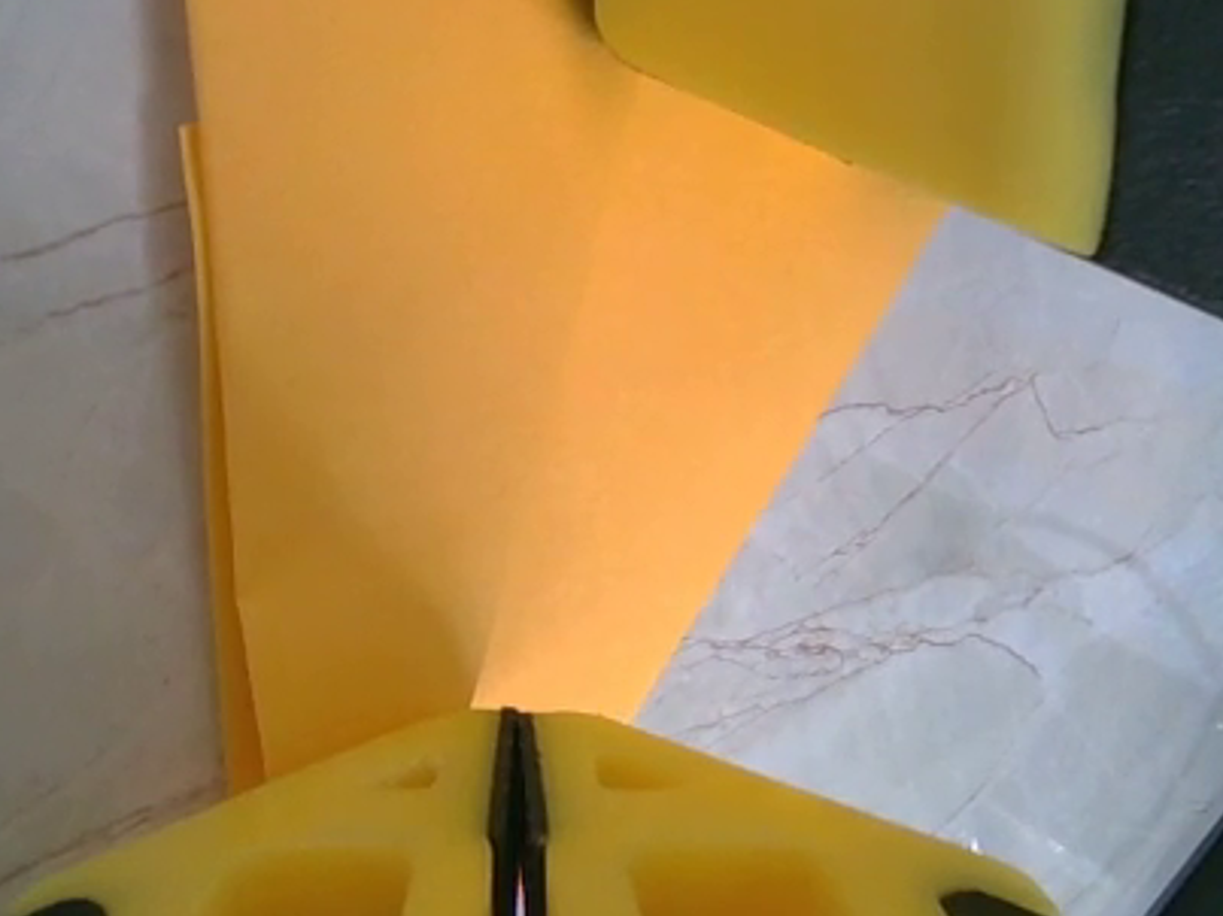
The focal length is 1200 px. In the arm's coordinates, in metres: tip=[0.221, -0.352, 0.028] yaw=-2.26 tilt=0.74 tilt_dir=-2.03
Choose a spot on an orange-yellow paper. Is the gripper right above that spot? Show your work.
Orange-yellow paper: at (541, 307)
Where the gripper would land: (435, 710)
Gap right in the image ≈ 0.011 m
Gap up in the image ≈ 0.034 m
Image right, in the arm's axes = (cos(yaw), sin(yaw)) = (cos(-2.26), sin(-2.26)) = (-0.636, -0.772)
Image up, in the arm's axes = (-sin(yaw), cos(yaw)) = (0.772, -0.636)
Move = gap right * image right + gap up * image up = 0.011 * (-0.636, -0.772) + 0.034 * (0.772, -0.636) = (0.019, -0.030) m
Target = tip + move = (0.221, -0.352) + (0.019, -0.030) = (0.240, -0.382) m
Distance to move = sqrt(0.019^2 + (-0.030)^2) = 0.036 m
Lined up (within 0.02 m)? 0.036 >= 0.02, so no
